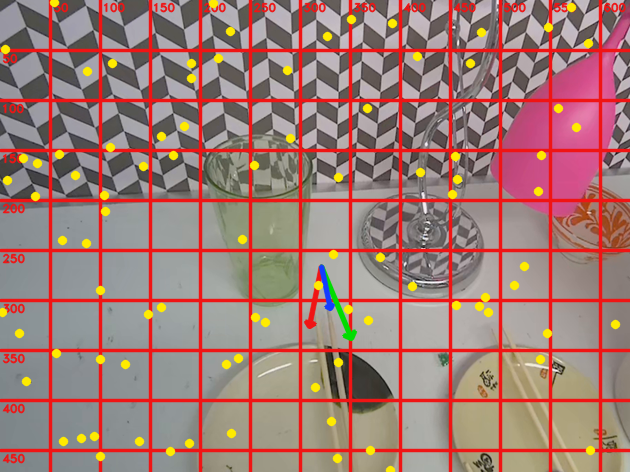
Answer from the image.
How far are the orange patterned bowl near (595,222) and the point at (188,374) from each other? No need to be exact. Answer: The distance separating the orange patterned bowl near (595,222) and the point at (188,374) is roughly 485 mm.
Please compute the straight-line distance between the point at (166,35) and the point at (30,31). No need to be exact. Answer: The point at (166,35) and the point at (30,31) are 112 mm apart.
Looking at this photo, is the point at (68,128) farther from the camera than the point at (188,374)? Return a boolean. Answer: True
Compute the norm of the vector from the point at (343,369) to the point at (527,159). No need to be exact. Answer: The distance separating the point at (343,369) and the point at (527,159) is roughly 238 mm.
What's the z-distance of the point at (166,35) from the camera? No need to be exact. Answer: The point at (166,35) appears at a camera distance of 491 mm.
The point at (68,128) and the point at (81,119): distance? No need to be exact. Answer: From the point at (68,128) to the point at (81,119) it is 19 mm.
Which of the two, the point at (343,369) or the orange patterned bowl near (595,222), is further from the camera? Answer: Between the point at (343,369) and the orange patterned bowl near (595,222), the one lying at greater depth is the orange patterned bowl near (595,222).
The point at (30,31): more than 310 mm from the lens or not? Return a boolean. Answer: True
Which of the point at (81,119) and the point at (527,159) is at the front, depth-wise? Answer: The point at (81,119) and the point at (527,159) differ in depth, and the closer of them is the point at (527,159).
